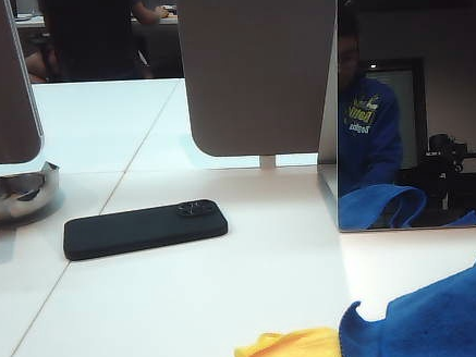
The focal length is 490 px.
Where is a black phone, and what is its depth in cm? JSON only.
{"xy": [106, 234], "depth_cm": 50.5}
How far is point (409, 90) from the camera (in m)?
0.49
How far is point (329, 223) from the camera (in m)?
0.54
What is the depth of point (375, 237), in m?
0.51
